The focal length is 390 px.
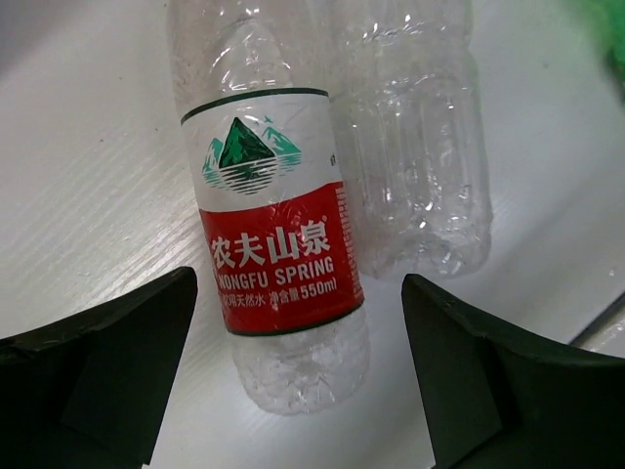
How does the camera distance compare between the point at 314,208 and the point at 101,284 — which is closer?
the point at 314,208

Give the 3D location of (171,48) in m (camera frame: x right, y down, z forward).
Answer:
(-0.070, -0.094, 0.189)

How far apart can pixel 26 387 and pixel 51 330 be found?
24 mm

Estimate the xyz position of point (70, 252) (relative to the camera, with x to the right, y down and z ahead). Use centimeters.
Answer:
(-12.3, 0.7, 19.3)

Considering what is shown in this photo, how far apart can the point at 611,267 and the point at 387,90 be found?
0.559 feet

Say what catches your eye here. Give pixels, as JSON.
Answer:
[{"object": "clear bottle", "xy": [410, 147]}]

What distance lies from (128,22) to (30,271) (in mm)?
133

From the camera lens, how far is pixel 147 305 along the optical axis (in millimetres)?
109

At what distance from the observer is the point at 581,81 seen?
214mm

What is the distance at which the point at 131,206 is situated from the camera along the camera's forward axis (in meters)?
0.194

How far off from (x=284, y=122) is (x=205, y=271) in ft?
0.321

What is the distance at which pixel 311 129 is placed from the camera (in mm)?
142

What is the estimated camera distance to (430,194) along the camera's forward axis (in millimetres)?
210

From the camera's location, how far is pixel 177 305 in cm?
13.2

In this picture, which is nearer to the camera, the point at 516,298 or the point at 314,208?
the point at 314,208

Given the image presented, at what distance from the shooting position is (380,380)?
0.217m

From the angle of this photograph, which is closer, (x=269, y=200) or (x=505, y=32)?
(x=269, y=200)

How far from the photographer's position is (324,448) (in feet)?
0.712
